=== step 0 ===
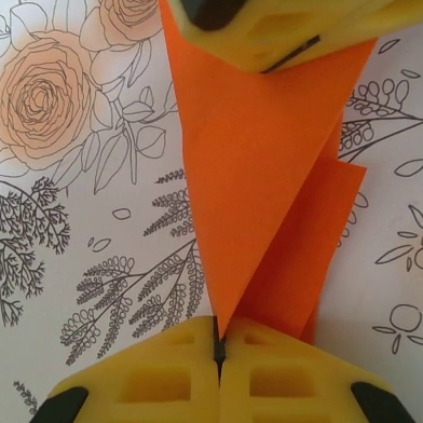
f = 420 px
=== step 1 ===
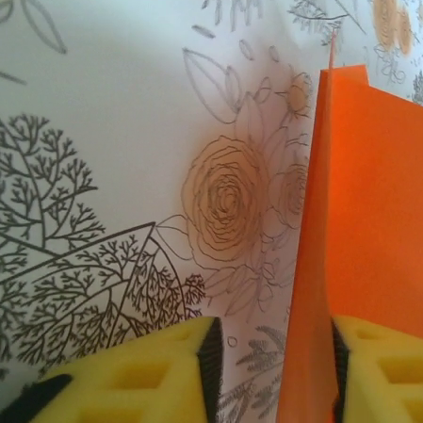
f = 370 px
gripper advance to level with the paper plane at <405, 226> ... 2.4 cm.
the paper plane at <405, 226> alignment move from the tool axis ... 3.9 cm right, 1.7 cm up.
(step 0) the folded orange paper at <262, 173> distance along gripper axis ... 1.4 cm.
